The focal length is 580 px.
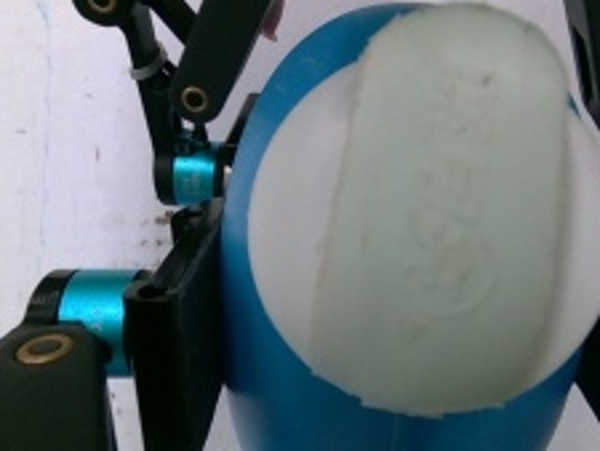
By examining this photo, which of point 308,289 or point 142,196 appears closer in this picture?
point 308,289

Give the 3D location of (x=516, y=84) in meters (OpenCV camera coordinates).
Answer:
(0.024, -0.016, 0.062)

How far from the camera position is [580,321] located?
6.6 centimetres

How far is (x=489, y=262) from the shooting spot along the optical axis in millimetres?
62

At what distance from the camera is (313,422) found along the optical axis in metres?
0.081

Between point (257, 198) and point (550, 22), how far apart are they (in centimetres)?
24.0

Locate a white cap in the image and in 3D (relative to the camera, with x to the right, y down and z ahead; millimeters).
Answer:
(436, 214), at (15, -1, 62)

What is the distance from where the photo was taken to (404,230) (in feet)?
0.204

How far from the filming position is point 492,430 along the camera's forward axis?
79mm

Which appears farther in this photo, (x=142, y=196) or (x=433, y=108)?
(x=142, y=196)

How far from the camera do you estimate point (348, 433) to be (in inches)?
3.13

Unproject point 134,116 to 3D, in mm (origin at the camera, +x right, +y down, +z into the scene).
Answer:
(-77, -52, 280)

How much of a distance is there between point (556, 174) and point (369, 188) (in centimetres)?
2.1

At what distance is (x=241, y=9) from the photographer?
120 mm

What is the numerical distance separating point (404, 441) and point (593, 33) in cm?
8.9

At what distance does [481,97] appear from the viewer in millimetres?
62

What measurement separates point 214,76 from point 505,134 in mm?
82
